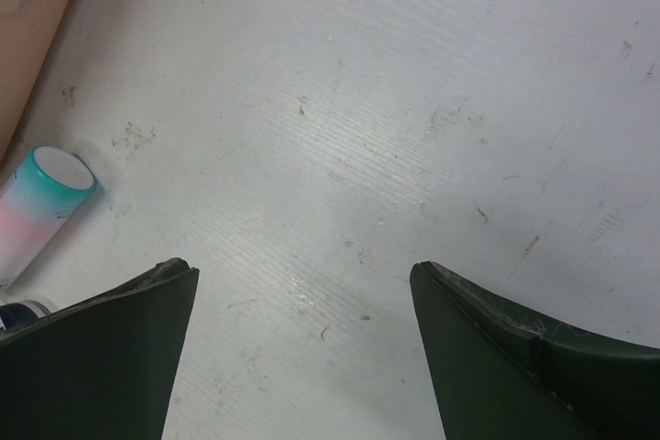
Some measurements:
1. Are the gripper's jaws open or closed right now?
They are open.
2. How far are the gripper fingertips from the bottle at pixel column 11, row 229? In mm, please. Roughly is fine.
232 mm
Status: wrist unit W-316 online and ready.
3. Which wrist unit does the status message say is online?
W-316
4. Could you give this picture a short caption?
A gripper's two dark fingers hover over a worn, pale surface with a few objects along the left edge.
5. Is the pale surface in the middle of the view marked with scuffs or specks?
Yes, it has scuffs and small specks scattered across it.
